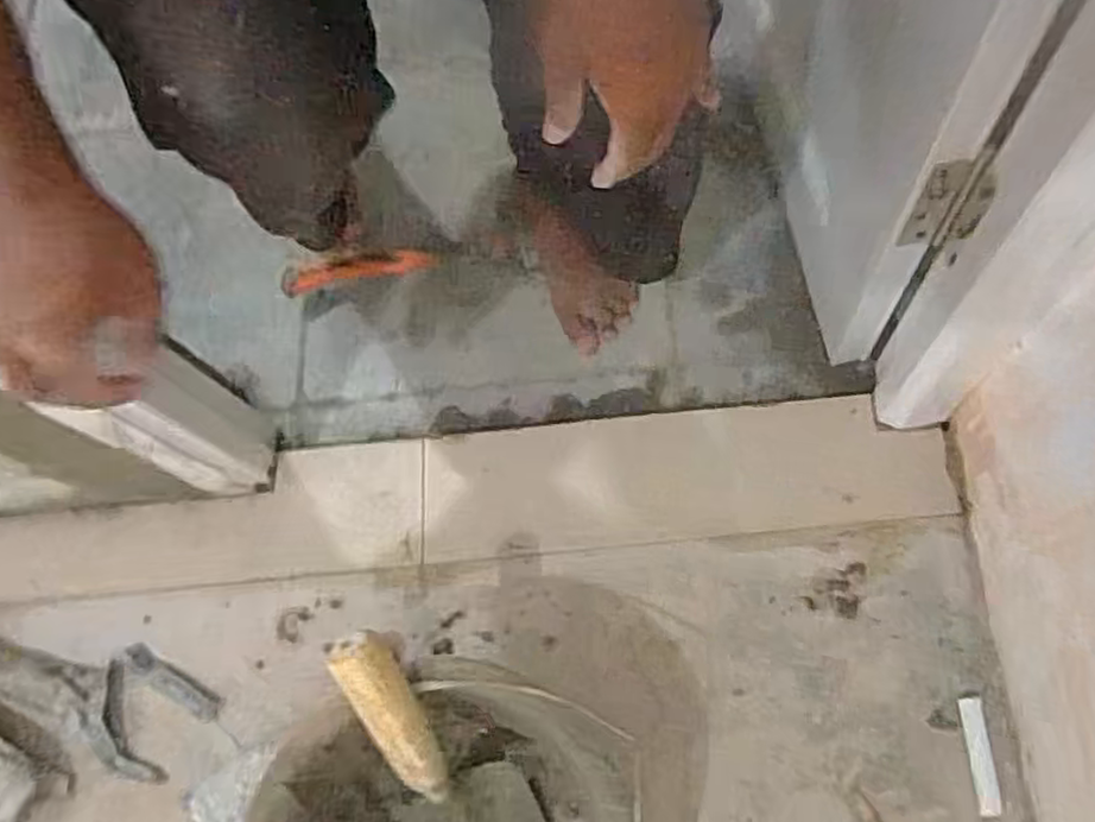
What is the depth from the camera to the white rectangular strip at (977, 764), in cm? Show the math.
Opposite edges: (967, 696), (992, 819)
Real size parallel to the image plane: about 10.1 cm
Apparent size = sqrt((992 - 967)^2 + (819 - 696)^2) = 126 px
Focal length: about 800 px
Depth = focal length * real size / apparent size = 800 * 10.1 / 126 = 64.1 cm
